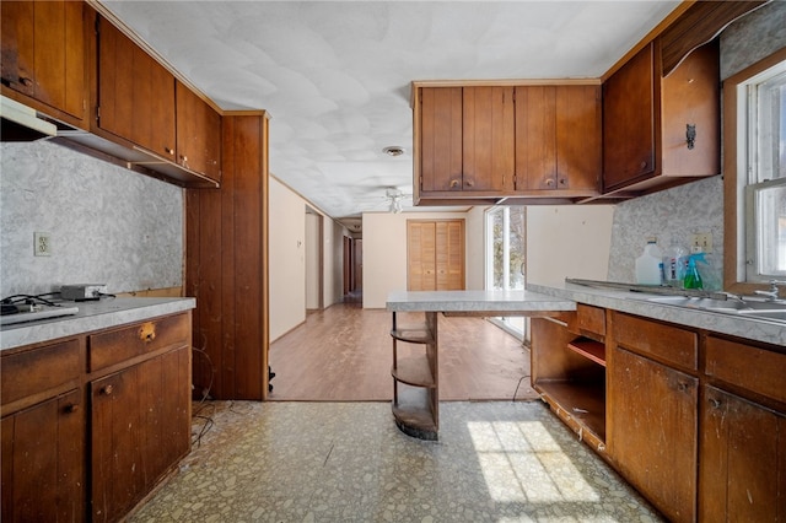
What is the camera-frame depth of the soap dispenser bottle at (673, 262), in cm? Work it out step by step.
Edges: (676, 237), (669, 285)
Actual span parallel to the image plane ≈ 28.1 cm
Apparent span = √((676 − 669)² + (285 − 237)²) = 49 px
Focal length ≈ 310 px
Depth = focal length × actual span / apparent span = 310 × 28.1 / 49 = 177.8 cm
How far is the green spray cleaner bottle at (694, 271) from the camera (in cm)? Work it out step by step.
Edges: (696, 252), (692, 289)
Actual span parallel to the image plane ≈ 19.7 cm
Apparent span = √((696 − 692)² + (289 − 252)²) = 37 px
Depth = focal length × actual span / apparent span = 310 × 19.7 / 37 = 165.1 cm
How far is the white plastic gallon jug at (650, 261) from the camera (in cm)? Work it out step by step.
Edges: (650, 238), (649, 285)
Actual span parallel to the image plane ≈ 28.9 cm
Apparent span = √((650 − 649)² + (285 − 238)²) = 47 px
Depth = focal length × actual span / apparent span = 310 × 28.9 / 47 = 190.6 cm
